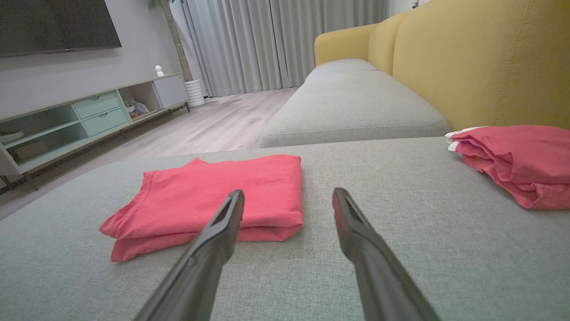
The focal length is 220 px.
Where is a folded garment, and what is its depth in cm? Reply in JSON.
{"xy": [214, 191], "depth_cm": 24.6}
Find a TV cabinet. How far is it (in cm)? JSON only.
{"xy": [67, 120], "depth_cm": 166.6}
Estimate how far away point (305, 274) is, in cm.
18.7
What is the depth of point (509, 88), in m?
0.435
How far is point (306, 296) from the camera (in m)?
0.173
